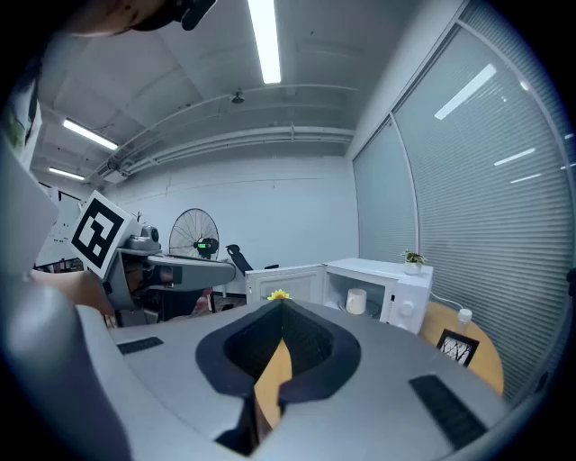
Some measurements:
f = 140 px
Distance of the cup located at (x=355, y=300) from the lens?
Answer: 48.7 centimeters
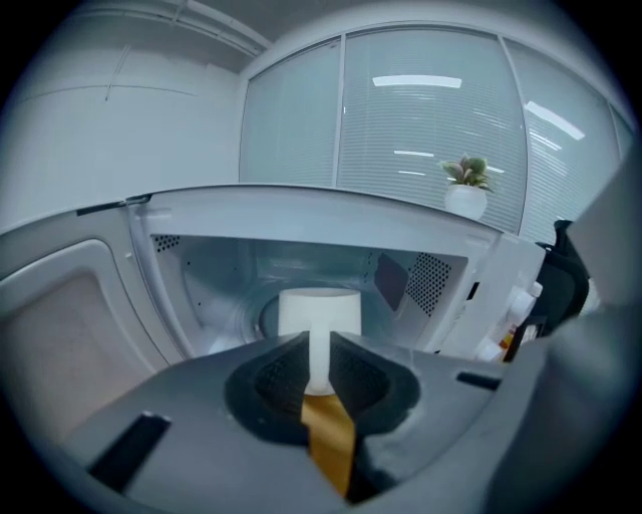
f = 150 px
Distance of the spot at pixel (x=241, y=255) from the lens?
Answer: 32.3 centimeters
